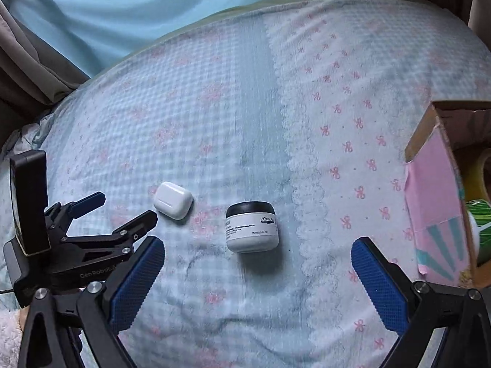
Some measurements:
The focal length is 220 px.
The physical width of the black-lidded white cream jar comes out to 54mm.
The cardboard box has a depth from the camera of 161mm.
